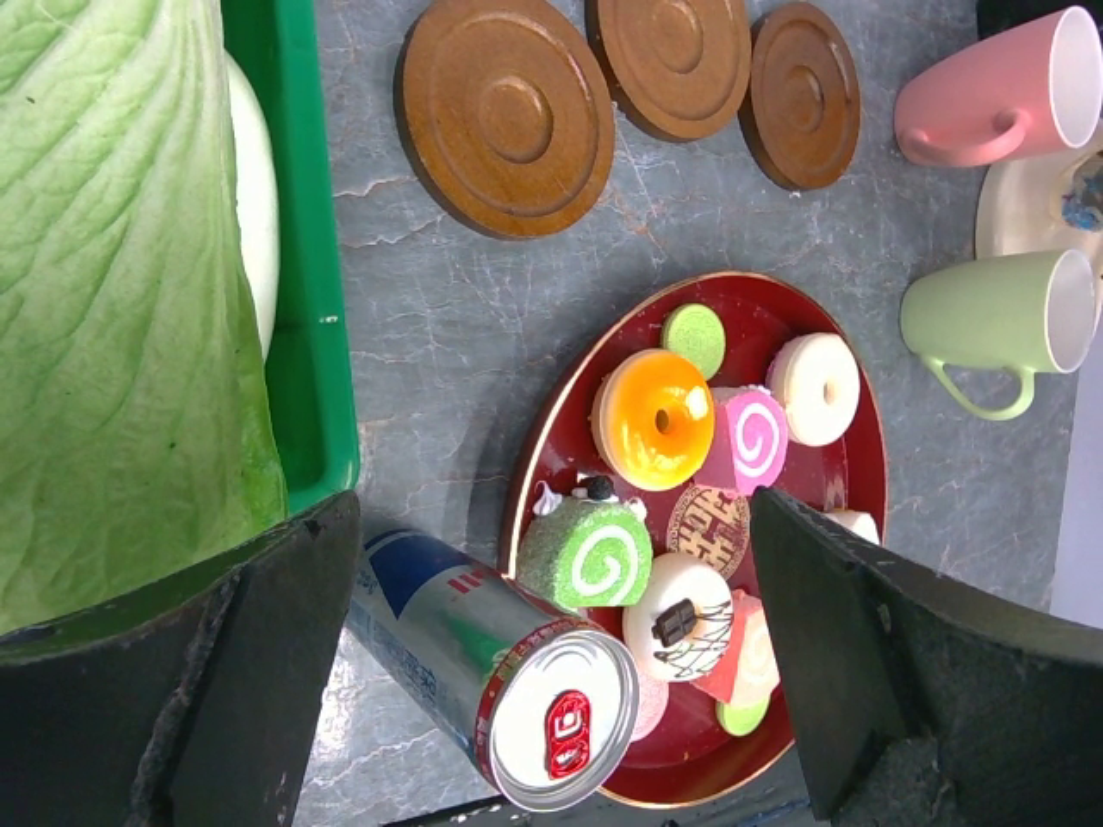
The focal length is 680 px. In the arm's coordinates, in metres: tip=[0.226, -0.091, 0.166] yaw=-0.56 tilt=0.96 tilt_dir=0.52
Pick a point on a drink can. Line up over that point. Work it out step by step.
Drink can: at (529, 688)
Spot straight below the gripper: (343, 444)
Gap right in the image: about 0.010 m
Gap up in the image: about -0.055 m
Image right, in the arm's axes = (cos(yaw), sin(yaw)) = (cos(-0.56), sin(-0.56)) = (0.847, -0.531)
Image up, in the arm's axes = (-sin(yaw), cos(yaw)) = (0.531, 0.847)
Move = gap right * image right + gap up * image up = 0.010 * (0.847, -0.531) + (-0.055) * (0.531, 0.847) = (-0.021, -0.052) m
Goal = tip + move = (0.226, -0.091) + (-0.021, -0.052) = (0.205, -0.143) m
Distance to move = sqrt((-0.021)^2 + (-0.052)^2) = 0.056 m
Lined up to begin with (within 0.02 m)? 0.056 >= 0.02, so no
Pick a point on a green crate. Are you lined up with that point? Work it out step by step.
Green crate: at (269, 33)
Spot straight below the gripper: (343, 444)
Gap right in the image: about -0.038 m
Gap up in the image: about 0.130 m
Image right, in the arm's axes = (cos(yaw), sin(yaw)) = (cos(-0.56), sin(-0.56)) = (0.847, -0.531)
Image up, in the arm's axes = (-sin(yaw), cos(yaw)) = (0.531, 0.847)
Move = gap right * image right + gap up * image up = -0.038 * (0.847, -0.531) + 0.130 * (0.531, 0.847) = (0.037, 0.130) m
Goal = tip + move = (0.226, -0.091) + (0.037, 0.130) = (0.263, 0.039) m
Distance to move = sqrt(0.037^2 + 0.130^2) = 0.135 m
Lined up (within 0.02 m)? 0.135 >= 0.02, so no
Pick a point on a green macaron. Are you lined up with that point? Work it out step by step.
Green macaron: at (695, 336)
Spot straight below the gripper: (343, 444)
Gap right in the image: about 0.188 m
Gap up in the image: about 0.050 m
Image right, in the arm's axes = (cos(yaw), sin(yaw)) = (cos(-0.56), sin(-0.56)) = (0.847, -0.531)
Image up, in the arm's axes = (-sin(yaw), cos(yaw)) = (0.531, 0.847)
Move = gap right * image right + gap up * image up = 0.188 * (0.847, -0.531) + 0.050 * (0.531, 0.847) = (0.186, -0.057) m
Goal = tip + move = (0.226, -0.091) + (0.186, -0.057) = (0.412, -0.148) m
Distance to move = sqrt(0.186^2 + (-0.057)^2) = 0.195 m
Lined up (within 0.02 m)? 0.195 >= 0.02, so no
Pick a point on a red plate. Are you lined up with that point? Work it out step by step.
Red plate: at (686, 762)
Spot straight below the gripper: (343, 444)
Gap right in the image: about 0.200 m
Gap up in the image: about -0.205 m
Image right, in the arm's axes = (cos(yaw), sin(yaw)) = (cos(-0.56), sin(-0.56)) = (0.847, -0.531)
Image up, in the arm's axes = (-sin(yaw), cos(yaw)) = (0.531, 0.847)
Move = gap right * image right + gap up * image up = 0.200 * (0.847, -0.531) + (-0.205) * (0.531, 0.847) = (0.061, -0.280) m
Goal = tip + move = (0.226, -0.091) + (0.061, -0.280) = (0.287, -0.371) m
Distance to move = sqrt(0.061^2 + (-0.280)^2) = 0.287 m
Lined up (within 0.02 m)? 0.287 >= 0.02, so no
